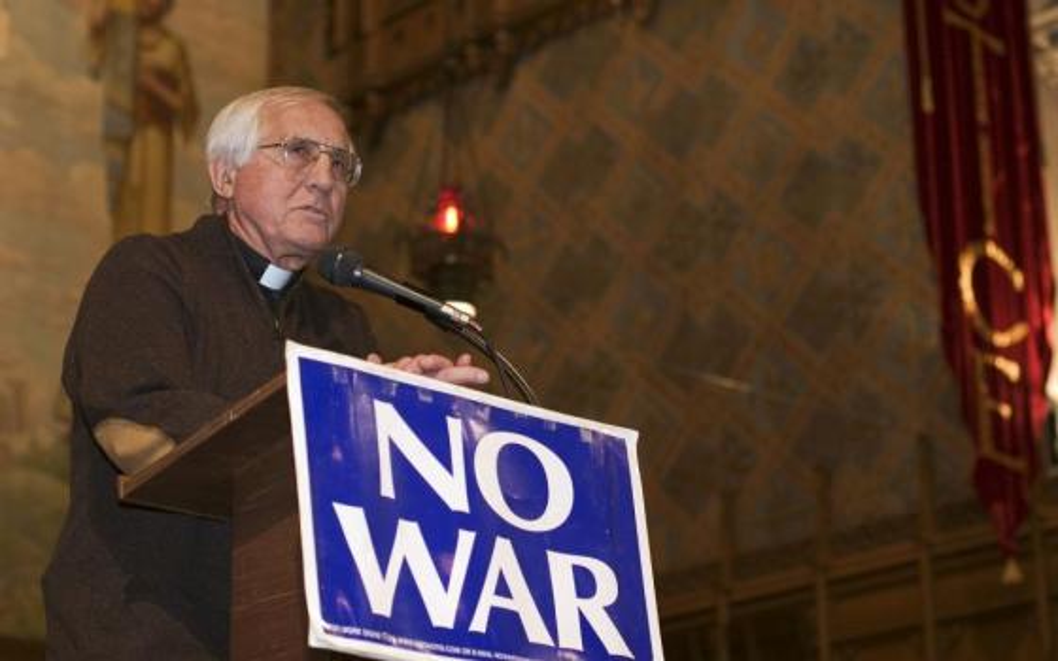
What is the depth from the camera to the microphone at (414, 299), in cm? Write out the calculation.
Opposite edges: (318, 265), (482, 330)
Actual size across the view ≈ 26.2 cm
Size in the image = √((482 - 318)² + (330 - 265)²) = 176 px
Focal length ≈ 3910 px
Depth = focal length × actual size / size in the image = 3910 × 26.2 / 176 = 582.1 cm
